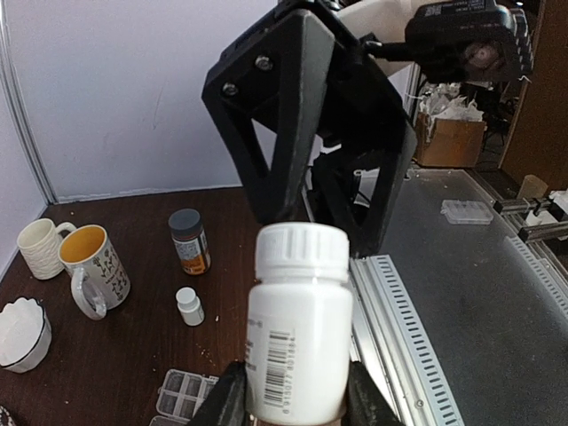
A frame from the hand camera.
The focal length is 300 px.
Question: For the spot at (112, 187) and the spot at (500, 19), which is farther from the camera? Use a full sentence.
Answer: Checking the spot at (112, 187) against the spot at (500, 19), the farther from the camera turns out to be the spot at (112, 187).

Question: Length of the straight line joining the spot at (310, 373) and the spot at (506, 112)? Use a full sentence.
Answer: The distance separating the spot at (310, 373) and the spot at (506, 112) is roughly 415.9 centimeters.

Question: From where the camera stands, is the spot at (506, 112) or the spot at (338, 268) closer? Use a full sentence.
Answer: The nearer to the camera, of the spot at (506, 112) and the spot at (338, 268), is the spot at (338, 268).

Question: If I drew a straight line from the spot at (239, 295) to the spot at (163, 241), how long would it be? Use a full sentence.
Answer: distance from the spot at (239, 295) to the spot at (163, 241) is roughly 20.8 centimeters

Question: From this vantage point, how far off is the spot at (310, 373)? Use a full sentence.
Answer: From where the picture was taken, the spot at (310, 373) is about 7.3 centimeters away.

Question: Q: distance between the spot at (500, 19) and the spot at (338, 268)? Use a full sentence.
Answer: From the spot at (500, 19) to the spot at (338, 268) it is 11.3 centimeters.

